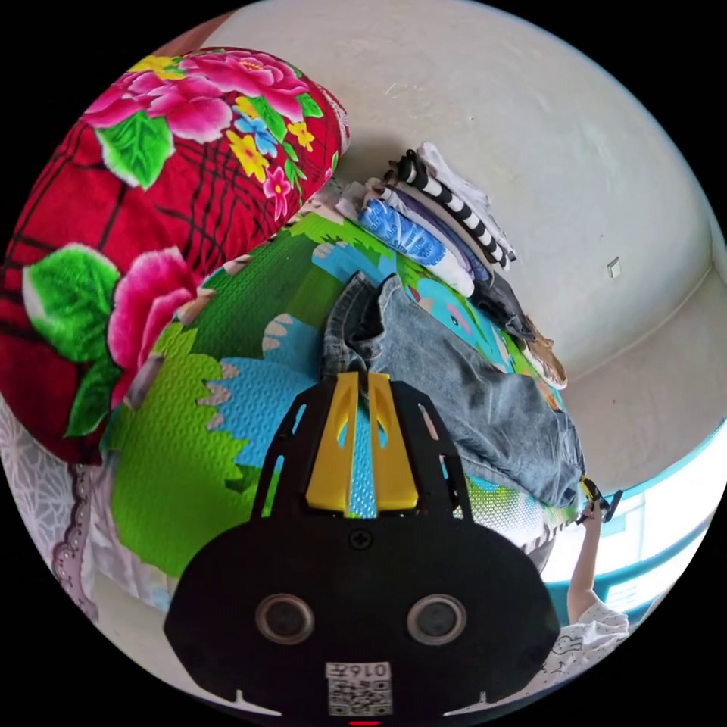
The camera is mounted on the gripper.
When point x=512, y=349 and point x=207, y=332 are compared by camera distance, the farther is point x=512, y=349.
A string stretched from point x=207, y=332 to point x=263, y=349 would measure 5.5 centimetres.
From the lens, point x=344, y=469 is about 7.1 centimetres away.
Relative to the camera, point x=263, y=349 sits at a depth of 18.6 centimetres.
